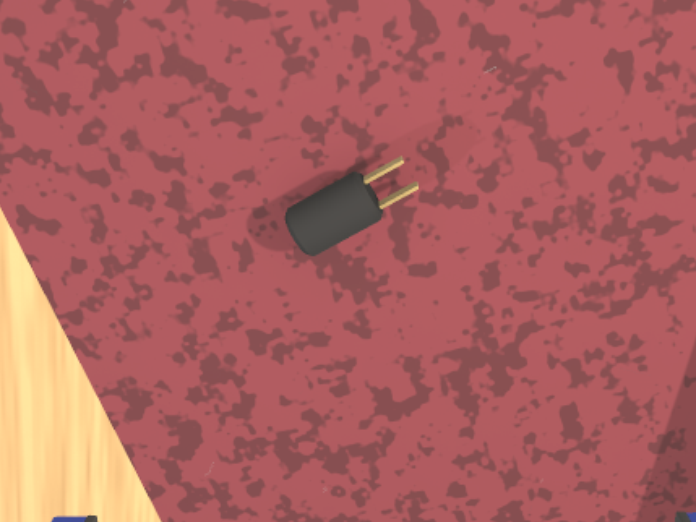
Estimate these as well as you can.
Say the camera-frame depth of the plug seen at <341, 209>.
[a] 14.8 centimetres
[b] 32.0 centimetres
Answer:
b
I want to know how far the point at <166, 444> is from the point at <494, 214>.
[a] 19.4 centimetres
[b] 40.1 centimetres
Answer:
a
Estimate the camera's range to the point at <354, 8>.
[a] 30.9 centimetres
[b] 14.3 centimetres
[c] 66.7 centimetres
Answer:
a
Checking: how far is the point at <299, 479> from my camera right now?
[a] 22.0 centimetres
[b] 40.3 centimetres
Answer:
b
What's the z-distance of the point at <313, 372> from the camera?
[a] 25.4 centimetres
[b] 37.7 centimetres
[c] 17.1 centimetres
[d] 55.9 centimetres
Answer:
b
